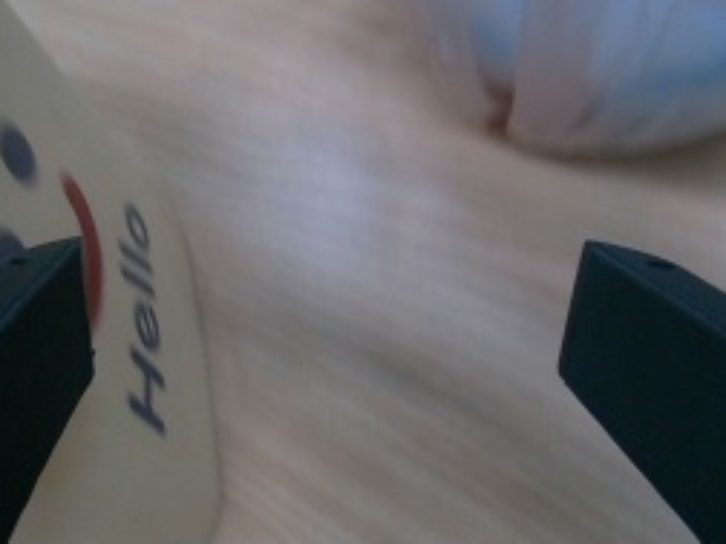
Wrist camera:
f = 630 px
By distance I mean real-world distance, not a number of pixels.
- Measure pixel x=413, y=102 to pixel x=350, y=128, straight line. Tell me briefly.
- Best guess: 0.026 metres.
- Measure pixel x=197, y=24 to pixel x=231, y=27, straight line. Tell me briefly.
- Best guess: 0.020 metres.
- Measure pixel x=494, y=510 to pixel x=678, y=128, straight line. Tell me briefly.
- Best guess: 0.112 metres.
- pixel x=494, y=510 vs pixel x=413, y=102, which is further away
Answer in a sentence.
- Pixel x=413, y=102 lies farther out.
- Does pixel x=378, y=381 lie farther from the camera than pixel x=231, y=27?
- No
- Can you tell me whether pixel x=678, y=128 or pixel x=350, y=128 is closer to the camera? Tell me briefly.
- Pixel x=678, y=128.
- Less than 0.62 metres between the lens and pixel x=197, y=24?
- Yes
